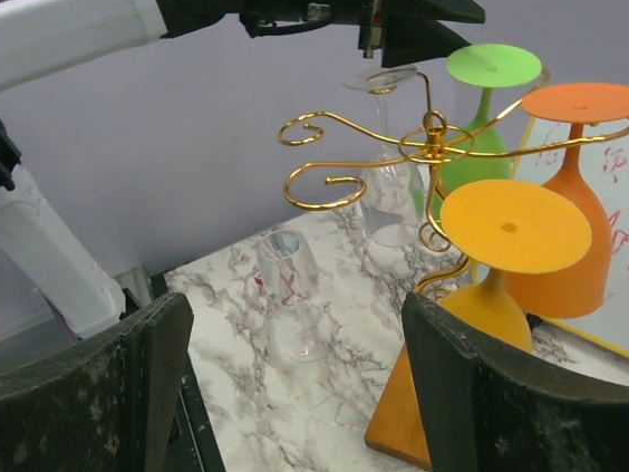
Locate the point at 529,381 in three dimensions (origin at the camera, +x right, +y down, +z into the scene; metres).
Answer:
(0.035, 0.024, 0.071)

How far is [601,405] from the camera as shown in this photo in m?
0.045

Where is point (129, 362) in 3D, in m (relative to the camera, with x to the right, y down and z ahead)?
(-0.042, 0.029, 0.098)

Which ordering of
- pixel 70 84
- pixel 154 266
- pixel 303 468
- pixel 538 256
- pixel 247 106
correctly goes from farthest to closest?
pixel 154 266 → pixel 247 106 → pixel 70 84 → pixel 303 468 → pixel 538 256

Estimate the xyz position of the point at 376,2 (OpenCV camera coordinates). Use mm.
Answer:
(49, -186, 351)

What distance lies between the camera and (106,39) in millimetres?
350

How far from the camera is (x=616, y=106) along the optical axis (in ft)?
0.918

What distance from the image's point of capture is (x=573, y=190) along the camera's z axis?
1.049 ft

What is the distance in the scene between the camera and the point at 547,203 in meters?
0.240

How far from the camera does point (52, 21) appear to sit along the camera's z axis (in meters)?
0.333

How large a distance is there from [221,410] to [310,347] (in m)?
0.142

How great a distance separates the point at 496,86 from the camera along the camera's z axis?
0.344m

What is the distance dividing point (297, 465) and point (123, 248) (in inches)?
20.25

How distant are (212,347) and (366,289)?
9.73 inches

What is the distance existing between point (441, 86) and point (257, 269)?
22.14 inches

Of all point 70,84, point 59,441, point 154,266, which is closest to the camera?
point 59,441

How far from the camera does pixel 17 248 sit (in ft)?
1.360

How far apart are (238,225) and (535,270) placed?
2.361 feet

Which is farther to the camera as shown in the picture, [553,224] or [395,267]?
[395,267]

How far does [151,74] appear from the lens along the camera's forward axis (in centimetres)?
67.7

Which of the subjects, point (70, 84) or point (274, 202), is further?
point (274, 202)

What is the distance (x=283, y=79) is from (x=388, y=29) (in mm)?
434

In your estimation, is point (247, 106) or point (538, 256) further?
point (247, 106)
